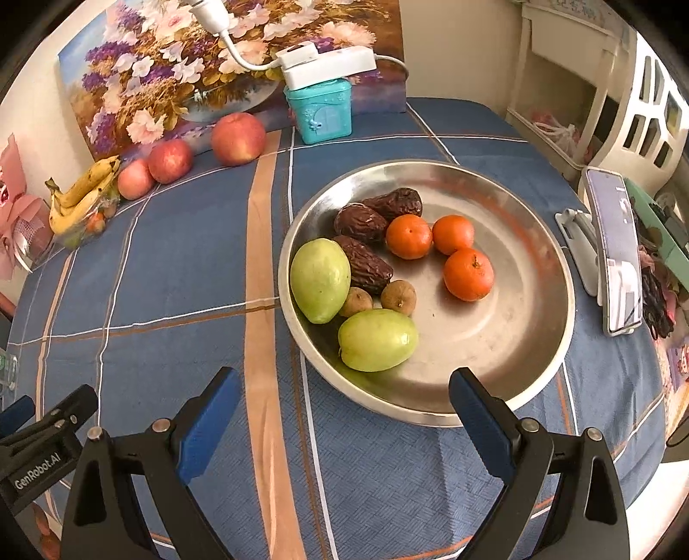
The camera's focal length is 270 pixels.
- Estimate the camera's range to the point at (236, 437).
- 154 mm
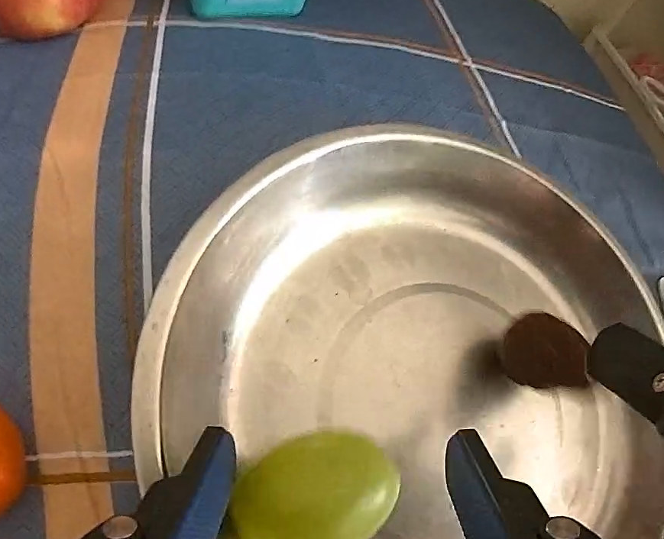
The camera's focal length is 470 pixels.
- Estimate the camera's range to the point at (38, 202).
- 153 mm
